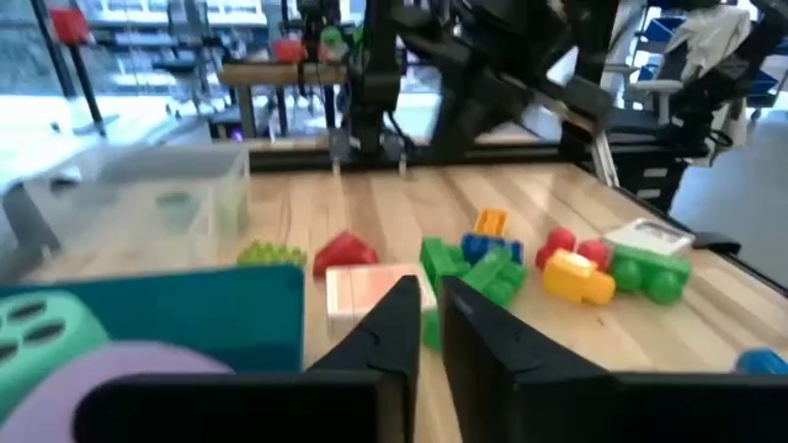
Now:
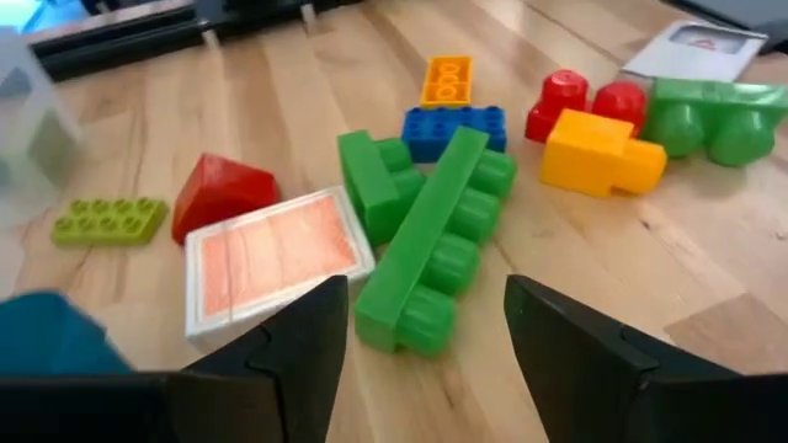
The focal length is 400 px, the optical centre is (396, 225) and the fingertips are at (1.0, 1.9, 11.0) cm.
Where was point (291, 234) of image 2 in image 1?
[388, 280]
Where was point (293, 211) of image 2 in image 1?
[391, 268]
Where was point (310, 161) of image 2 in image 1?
[397, 248]
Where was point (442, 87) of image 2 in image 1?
[487, 226]
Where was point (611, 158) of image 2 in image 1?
[582, 278]
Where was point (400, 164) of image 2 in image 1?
[458, 258]
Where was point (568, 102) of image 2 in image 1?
[562, 245]
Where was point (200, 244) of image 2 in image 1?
[335, 275]
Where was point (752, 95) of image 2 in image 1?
[670, 263]
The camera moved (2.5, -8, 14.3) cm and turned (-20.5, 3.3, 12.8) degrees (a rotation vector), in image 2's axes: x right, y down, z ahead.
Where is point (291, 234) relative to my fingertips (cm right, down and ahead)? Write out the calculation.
Match in image 1: (388, 280)
Lens distortion: small
With the camera's turn undone = (388, 280) rotated by (20.5, -3.3, -12.8) degrees = (361, 139)
Disparity in y = 139 − 234 = -95 px
Pixels from centre = 139 − 225 = -86 px
Depth = (focal length × move down − pixels from centre × move ahead) ÷ disparity = (400 × (-8) − (-86) × 14.3) ÷ (-95) = (-3200 − (-1229.8)) ÷ (-95) = -1970.2 ÷ (-95) = 20.7 cm
Right of the camera = (x − centre x) × depth ÷ focal length = (291 − 396) × 20.7 ÷ 400 = -5.4 cm
Down from the camera = (y − centre y) × depth ÷ focal length = (234 − 225) × 20.7 ÷ 400 = 0.5 cm
Offset = (right, down, depth) − fingertips = (-5.4, 0.5, 20.7) − (1.0, 1.9, 11.0) = (-6.4, -1.4, 9.7) cm
Would closing now pinch that exact spot? no
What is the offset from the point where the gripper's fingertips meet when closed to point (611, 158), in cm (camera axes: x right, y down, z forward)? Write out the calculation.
Match in image 1: (582, 278)
Lens distortion: small
With the camera's turn undone = (582, 278) rotated by (20.5, -3.3, -12.8) degrees = (552, 94)
Disparity in y = 94 − 158 = -64 px
Pixels from centre = 94 − 225 = -131 px
Depth = (focal length × move down − pixels from centre × move ahead) ÷ disparity = (400 × (-8) − (-131) × 14.3) ÷ (-64) = (-3200 − (-1873.3)) ÷ (-64) = -1326.7 ÷ (-64) = 20.7 cm
Right of the camera = (x − centre x) × depth ÷ focal length = (611 − 396) × 20.7 ÷ 400 = 11.1 cm
Down from the camera = (y − centre y) × depth ÷ focal length = (158 − 225) × 20.7 ÷ 400 = -3.5 cm
Offset = (right, down, depth) − fingertips = (11.1, -3.5, 20.7) − (1.0, 1.9, 11.0) = (10.1, -5.4, 9.7) cm
Would closing now pinch that exact spot? no
